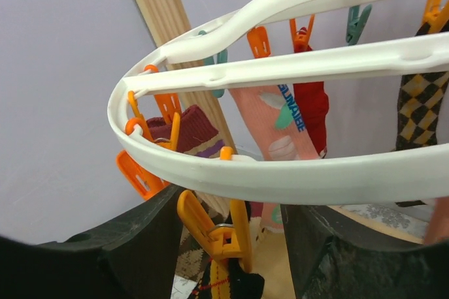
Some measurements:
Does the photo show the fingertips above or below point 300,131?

below

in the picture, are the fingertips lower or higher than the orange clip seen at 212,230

higher

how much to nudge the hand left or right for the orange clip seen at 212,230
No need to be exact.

left by 1 centimetre

